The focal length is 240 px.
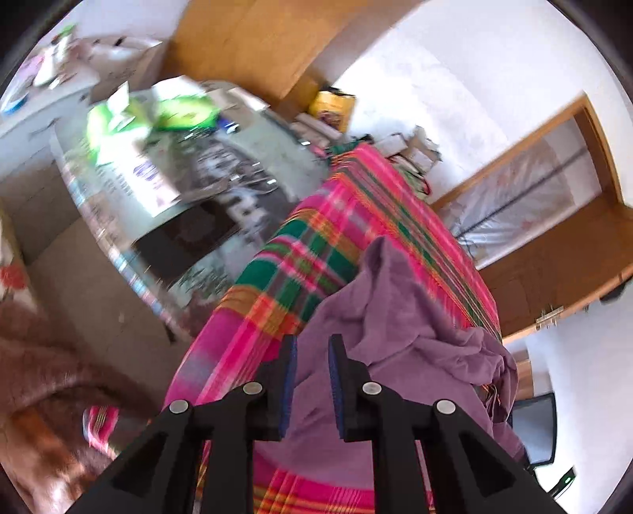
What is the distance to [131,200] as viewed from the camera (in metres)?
0.271

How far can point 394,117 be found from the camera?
1108 millimetres

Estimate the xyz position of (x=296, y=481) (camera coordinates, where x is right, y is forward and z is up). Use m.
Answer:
(-0.014, 0.145, -0.165)

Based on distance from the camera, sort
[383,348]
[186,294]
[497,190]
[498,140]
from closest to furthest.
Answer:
[383,348]
[186,294]
[498,140]
[497,190]

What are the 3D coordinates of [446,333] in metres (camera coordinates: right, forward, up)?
(0.183, 0.294, -0.077)

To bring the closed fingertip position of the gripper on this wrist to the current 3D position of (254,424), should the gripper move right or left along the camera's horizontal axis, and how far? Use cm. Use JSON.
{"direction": "left", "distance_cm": 1.9}

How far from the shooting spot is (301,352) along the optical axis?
193 mm

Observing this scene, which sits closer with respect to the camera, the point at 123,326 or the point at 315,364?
the point at 315,364

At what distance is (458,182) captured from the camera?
1.209m

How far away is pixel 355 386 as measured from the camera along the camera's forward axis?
3.11 inches

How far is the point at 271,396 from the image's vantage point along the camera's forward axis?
0.077 metres

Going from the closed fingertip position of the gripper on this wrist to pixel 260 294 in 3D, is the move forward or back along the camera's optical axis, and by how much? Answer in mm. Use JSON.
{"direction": "forward", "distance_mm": 76}

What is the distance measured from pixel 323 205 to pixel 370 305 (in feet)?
0.493

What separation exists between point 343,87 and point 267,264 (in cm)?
141.2

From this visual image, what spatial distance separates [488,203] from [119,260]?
2027 mm

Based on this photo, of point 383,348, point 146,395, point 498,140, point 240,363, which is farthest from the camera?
point 498,140

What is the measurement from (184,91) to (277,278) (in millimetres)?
450

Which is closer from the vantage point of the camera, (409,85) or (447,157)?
(409,85)

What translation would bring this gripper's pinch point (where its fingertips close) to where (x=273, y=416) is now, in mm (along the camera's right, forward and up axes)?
(-13, -61, -11)

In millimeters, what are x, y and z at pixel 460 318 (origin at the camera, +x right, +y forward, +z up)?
(311, 442, -87)

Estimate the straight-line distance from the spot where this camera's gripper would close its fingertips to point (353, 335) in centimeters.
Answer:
10.5

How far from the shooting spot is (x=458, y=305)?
1.515ft

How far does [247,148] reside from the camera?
469mm

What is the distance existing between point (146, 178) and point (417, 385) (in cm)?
48.2

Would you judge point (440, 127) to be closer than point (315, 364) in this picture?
No

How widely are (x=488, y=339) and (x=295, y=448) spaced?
542 millimetres

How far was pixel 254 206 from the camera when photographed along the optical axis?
408 millimetres
